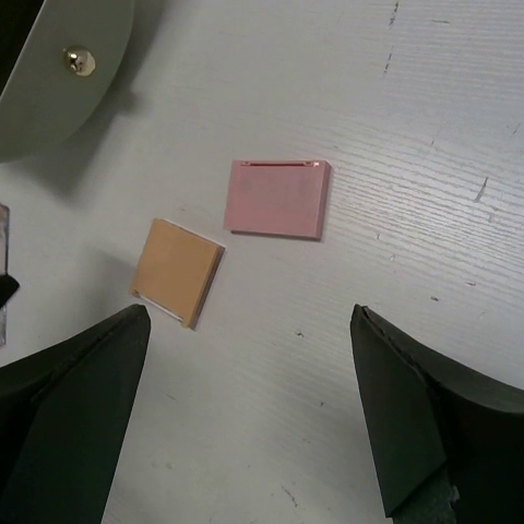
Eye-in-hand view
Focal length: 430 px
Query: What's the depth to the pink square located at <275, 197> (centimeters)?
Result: Depth: 29.8 centimeters.
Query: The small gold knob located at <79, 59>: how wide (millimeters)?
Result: Around 22 millimeters, I'd say.
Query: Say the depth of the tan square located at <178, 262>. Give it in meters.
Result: It's 0.330 meters away.
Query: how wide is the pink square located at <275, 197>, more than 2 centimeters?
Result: Yes
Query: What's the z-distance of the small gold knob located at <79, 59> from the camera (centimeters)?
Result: The small gold knob located at <79, 59> sits about 32.4 centimeters away.
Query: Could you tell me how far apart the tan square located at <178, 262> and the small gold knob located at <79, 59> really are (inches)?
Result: They're about 6.8 inches apart.
